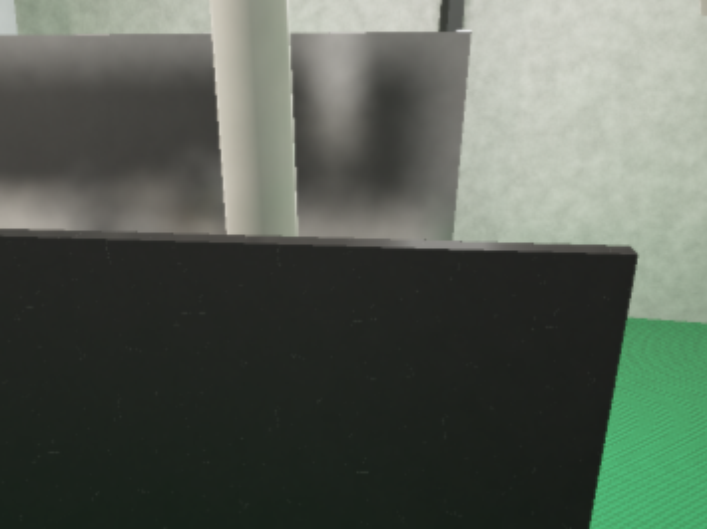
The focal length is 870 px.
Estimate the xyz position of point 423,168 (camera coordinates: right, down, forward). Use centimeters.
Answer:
(12.9, -18.1, 174.7)

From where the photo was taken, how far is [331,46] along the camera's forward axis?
169.4 cm

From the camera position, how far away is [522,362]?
54.3 centimetres

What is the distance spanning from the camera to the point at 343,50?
1695 millimetres

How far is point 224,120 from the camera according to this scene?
0.951 metres

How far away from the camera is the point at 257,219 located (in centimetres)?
96.4

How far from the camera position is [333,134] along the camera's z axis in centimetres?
173.5

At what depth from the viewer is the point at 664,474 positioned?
2.650m

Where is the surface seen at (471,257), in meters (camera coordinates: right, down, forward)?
(0.067, -0.003, 0.527)

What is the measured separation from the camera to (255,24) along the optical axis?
0.914 metres

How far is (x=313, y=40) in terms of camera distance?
5.551 feet
